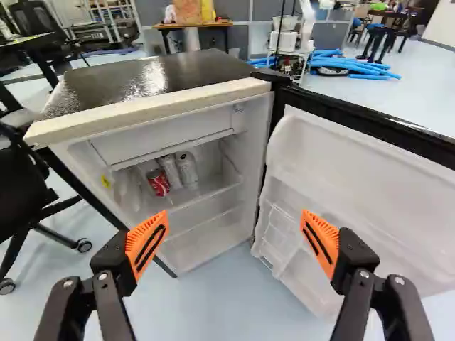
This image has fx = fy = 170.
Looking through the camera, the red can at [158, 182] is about 59.5 cm away.
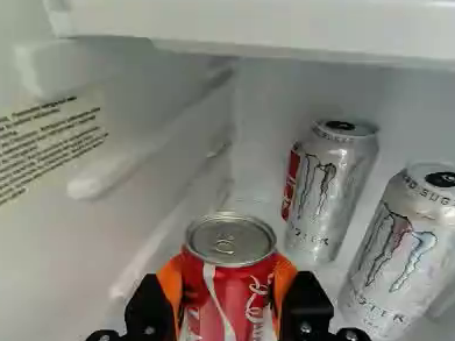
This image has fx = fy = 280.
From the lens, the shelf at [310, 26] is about 9.5 cm away.
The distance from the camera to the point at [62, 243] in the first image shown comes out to 85.1 cm.
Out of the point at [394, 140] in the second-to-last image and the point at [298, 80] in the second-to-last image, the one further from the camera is the point at [298, 80] in the second-to-last image.
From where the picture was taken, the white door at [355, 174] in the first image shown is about 32.1 cm away.
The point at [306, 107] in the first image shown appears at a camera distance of 33.2 cm.
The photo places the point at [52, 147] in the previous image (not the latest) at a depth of 25.0 cm.
